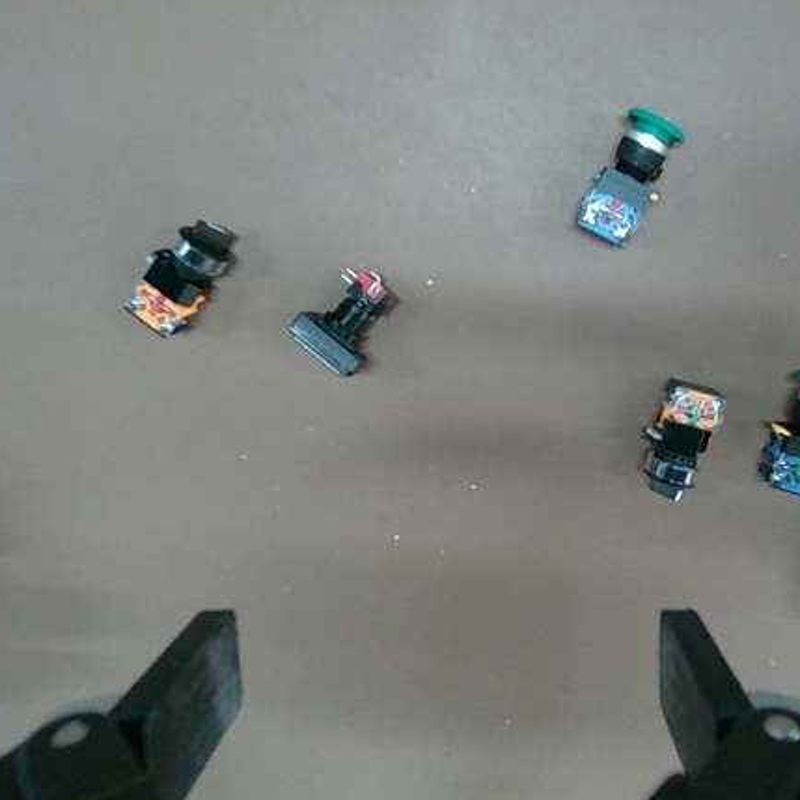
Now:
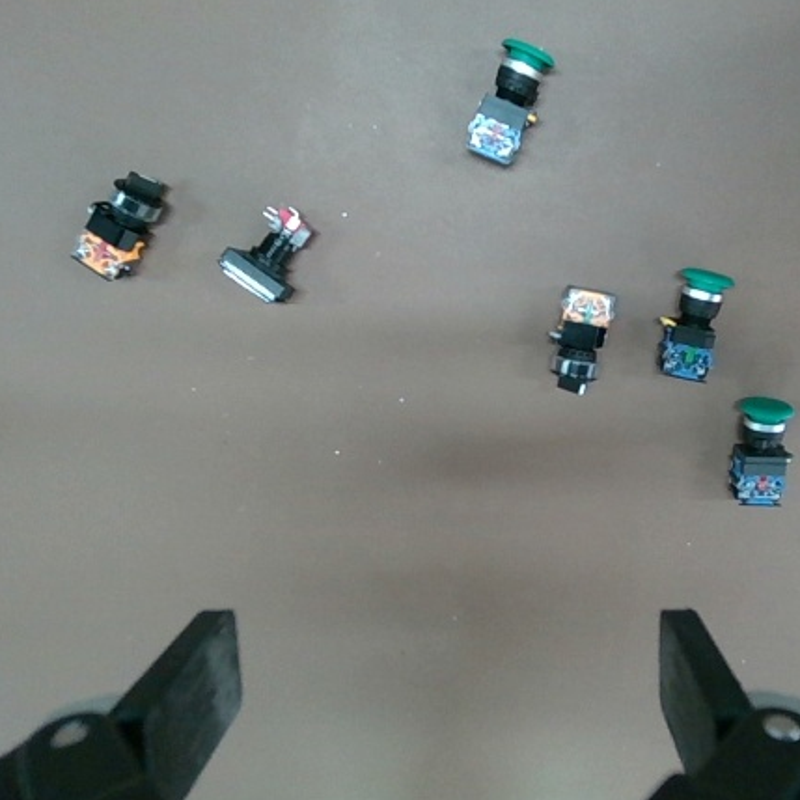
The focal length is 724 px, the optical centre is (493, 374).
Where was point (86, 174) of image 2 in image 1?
[146, 216]
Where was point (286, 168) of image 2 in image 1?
[370, 227]
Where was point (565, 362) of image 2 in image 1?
[662, 465]
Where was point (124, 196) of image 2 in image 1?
[188, 247]
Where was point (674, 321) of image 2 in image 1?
[786, 429]
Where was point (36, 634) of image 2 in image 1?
[46, 704]
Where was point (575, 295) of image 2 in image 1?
[682, 394]
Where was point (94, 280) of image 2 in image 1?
[147, 336]
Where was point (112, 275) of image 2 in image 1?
[168, 331]
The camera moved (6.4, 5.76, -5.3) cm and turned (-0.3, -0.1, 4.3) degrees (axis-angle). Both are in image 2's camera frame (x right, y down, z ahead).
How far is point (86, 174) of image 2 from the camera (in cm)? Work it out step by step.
Match in image 1: (146, 216)
Lens distortion: small
With the camera's turn undone = (146, 216) rotated by (0.3, 0.1, -4.3) degrees = (136, 239)
Shift in y = 239 - 174 = 65 px
Pixels from centre = 239 - 374 = -135 px
Depth = (focal length * move down - pixels from centre * move ahead) / shift = (724 * 5.76 - (-135) * (-5.3)) / 65 = (4170.24 - 715.5) / 65 = 3454.74 / 65 = 53.1 cm
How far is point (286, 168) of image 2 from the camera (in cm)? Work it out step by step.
Match in image 1: (370, 227)
Lens distortion: small
With the camera's turn undone = (370, 227) rotated by (0.3, 0.1, -4.3) degrees = (360, 233)
Shift in x = 360 - 286 = 74 px
Pixels from centre = 360 - 493 = -133 px
Depth = (focal length * move right - pixels from centre * move ahead) / shift = (724 * 6.4 - (-133) * (-5.3)) / 74 = (4633.6 - 704.9) / 74 = 3928.7 / 74 = 53.1 cm
